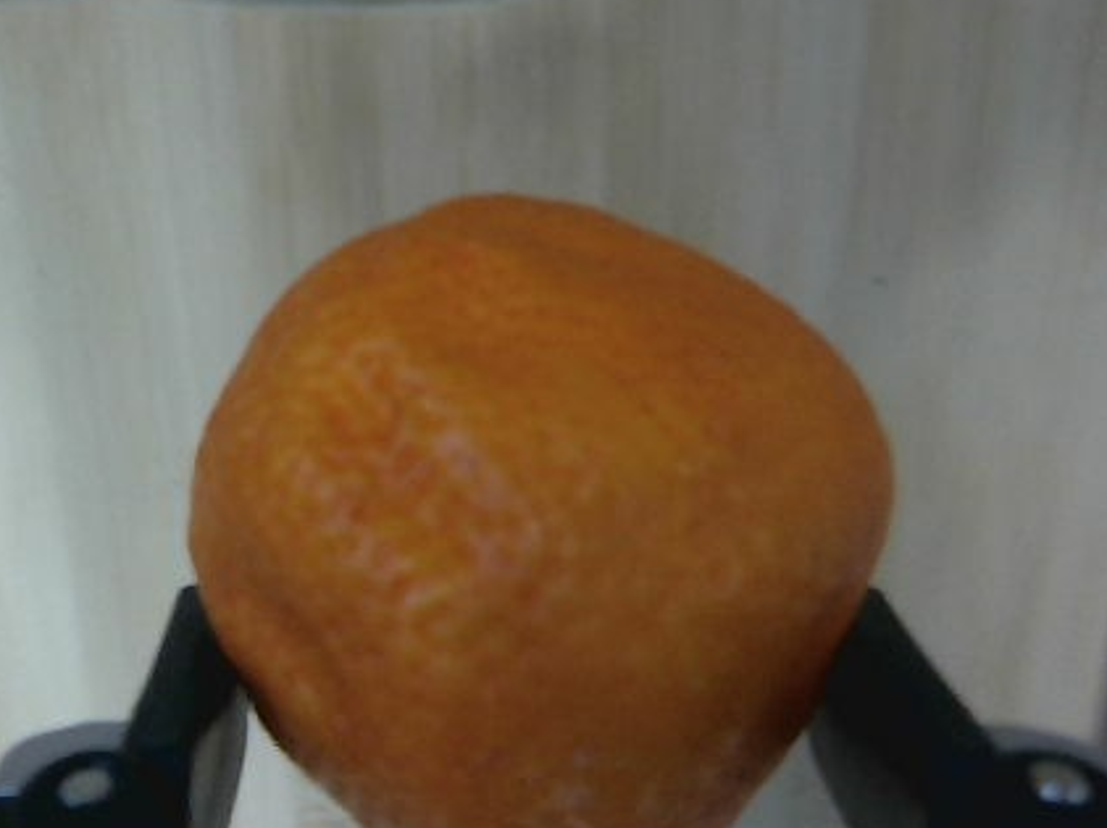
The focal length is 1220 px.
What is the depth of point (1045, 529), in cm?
21.4
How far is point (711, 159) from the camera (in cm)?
19.5
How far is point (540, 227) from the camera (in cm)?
15.8
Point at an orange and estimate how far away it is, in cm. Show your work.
Position in the image: (542, 492)
Endpoints: (225, 394), (818, 690)
Span in pixels = √((818 − 225)² + (690 − 394)²) = 663 px
Real span ≈ 7.6 cm
Distance = focal length × real span / span in pixels = 1220 × 7.6 / 663 = 14.0 cm
